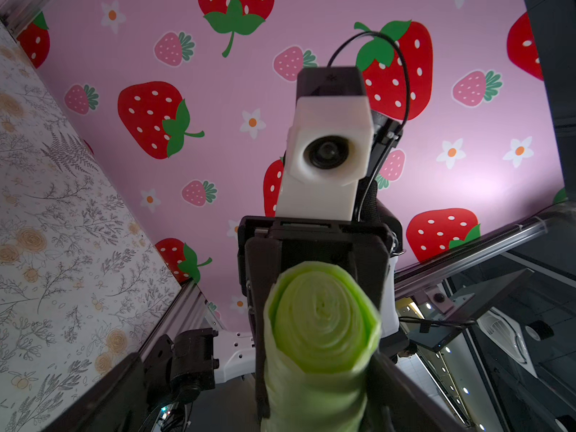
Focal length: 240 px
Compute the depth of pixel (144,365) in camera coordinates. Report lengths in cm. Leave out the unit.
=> 39
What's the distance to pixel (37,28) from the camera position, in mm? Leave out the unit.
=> 506
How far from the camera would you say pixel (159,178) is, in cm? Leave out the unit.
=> 60
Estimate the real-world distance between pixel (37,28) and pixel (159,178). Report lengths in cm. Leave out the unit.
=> 41
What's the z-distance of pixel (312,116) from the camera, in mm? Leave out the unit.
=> 110
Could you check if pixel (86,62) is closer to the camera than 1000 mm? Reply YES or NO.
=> YES
